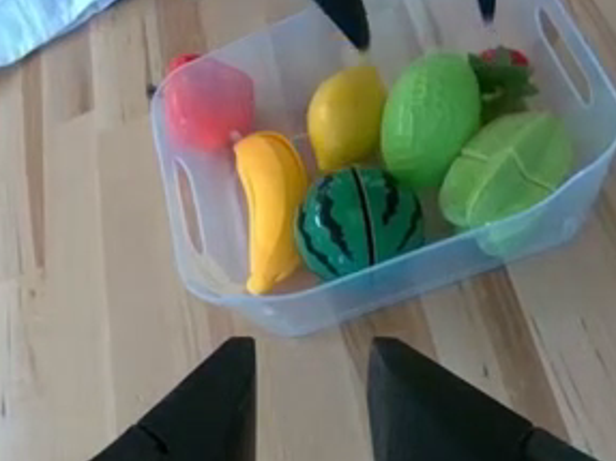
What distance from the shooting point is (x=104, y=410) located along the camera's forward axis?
1.244 ft

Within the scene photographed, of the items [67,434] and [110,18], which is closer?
[67,434]

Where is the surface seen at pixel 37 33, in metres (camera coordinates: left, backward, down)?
(0.213, -0.535, -0.155)

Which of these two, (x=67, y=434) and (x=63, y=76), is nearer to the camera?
(x=67, y=434)

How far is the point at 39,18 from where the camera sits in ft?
1.755

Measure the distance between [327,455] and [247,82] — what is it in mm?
221

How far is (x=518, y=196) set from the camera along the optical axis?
1.038 feet

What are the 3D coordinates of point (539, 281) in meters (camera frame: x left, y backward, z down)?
(-0.111, -0.343, 0.025)

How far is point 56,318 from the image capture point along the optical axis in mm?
417

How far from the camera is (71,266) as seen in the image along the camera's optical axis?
0.432 m

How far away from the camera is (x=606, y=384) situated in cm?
31.4

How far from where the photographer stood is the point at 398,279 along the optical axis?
0.329m

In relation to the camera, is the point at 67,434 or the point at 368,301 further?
the point at 67,434

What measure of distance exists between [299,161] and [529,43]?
0.496ft

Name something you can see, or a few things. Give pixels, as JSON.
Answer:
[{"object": "tupperware", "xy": [561, 58]}]

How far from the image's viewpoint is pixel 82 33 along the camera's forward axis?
0.529m

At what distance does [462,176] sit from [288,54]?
0.543 ft

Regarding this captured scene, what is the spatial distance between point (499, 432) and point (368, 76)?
314 millimetres
